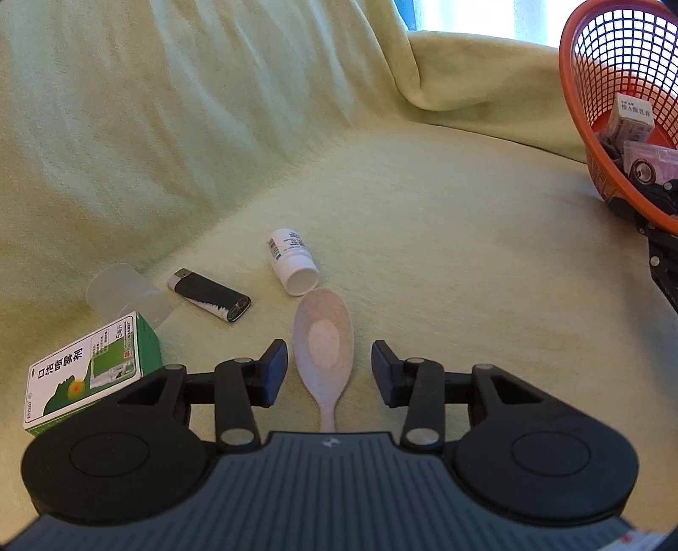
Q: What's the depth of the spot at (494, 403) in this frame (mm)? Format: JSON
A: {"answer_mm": 69}
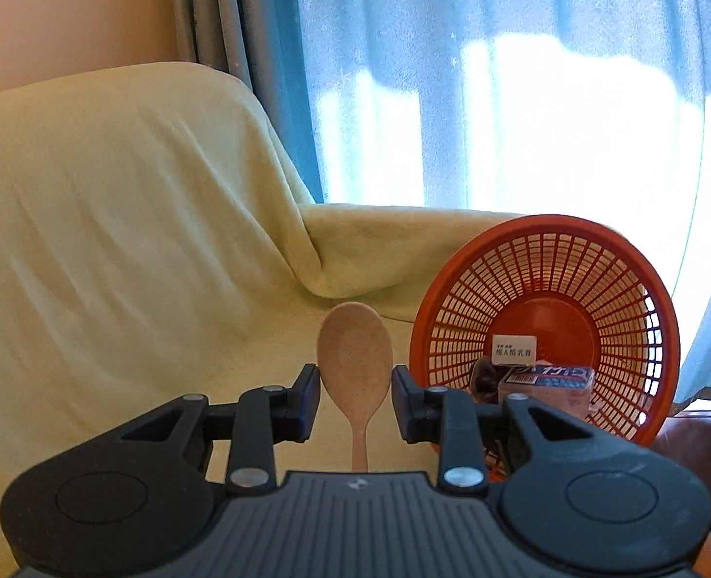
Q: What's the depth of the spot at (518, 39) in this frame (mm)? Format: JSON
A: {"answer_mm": 467}
